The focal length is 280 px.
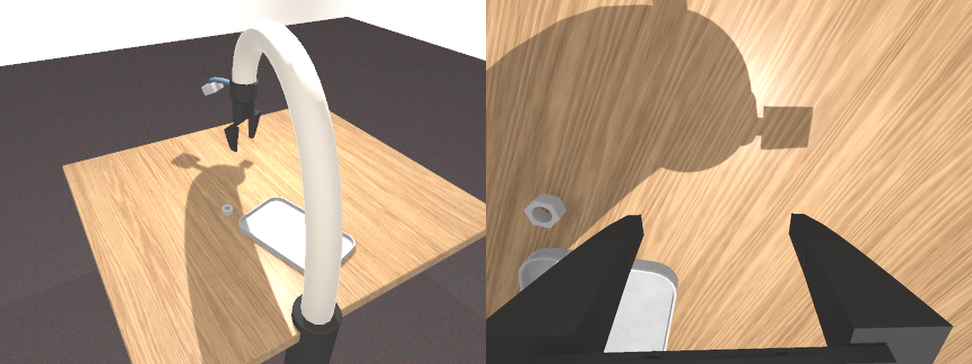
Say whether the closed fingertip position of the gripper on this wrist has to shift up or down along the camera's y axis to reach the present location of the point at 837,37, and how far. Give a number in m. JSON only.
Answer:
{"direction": "up", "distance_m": 0.126}

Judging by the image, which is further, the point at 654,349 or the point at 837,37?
the point at 654,349

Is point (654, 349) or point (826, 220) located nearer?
point (826, 220)

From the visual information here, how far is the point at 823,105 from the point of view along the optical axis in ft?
0.741

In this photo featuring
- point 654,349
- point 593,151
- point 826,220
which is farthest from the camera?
point 654,349

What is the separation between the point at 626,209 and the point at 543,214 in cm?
7.4

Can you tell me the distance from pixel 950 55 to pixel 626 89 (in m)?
0.245

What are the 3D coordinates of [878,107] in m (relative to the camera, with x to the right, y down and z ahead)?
(0.120, -0.060, 0.228)

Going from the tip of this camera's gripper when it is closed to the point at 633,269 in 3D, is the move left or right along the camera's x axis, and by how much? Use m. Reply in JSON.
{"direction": "left", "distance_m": 0.087}

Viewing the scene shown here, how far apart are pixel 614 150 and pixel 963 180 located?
31.2 cm

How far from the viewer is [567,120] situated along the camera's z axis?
0.737 feet

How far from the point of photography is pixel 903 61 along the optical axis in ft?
0.700

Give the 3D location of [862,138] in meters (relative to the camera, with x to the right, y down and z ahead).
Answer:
(0.112, -0.037, 0.240)

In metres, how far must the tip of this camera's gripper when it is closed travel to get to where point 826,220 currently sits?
0.162

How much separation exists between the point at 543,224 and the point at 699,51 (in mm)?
201

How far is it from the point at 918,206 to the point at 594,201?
0.998ft

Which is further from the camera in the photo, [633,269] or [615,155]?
[633,269]

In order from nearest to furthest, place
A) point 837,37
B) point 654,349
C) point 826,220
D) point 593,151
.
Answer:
1. point 837,37
2. point 593,151
3. point 826,220
4. point 654,349

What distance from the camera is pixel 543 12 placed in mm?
192

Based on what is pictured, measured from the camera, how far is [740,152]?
0.794 ft

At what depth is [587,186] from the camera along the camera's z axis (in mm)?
252

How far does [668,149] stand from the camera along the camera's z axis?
238mm

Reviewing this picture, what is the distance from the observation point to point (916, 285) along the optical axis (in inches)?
12.66

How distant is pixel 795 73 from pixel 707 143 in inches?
3.45

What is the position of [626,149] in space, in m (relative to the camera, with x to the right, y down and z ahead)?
(-0.085, -0.028, 0.237)

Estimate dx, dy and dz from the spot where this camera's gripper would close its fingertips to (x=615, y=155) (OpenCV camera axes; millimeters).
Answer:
(-89, -45, 89)

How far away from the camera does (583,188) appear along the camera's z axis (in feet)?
0.828
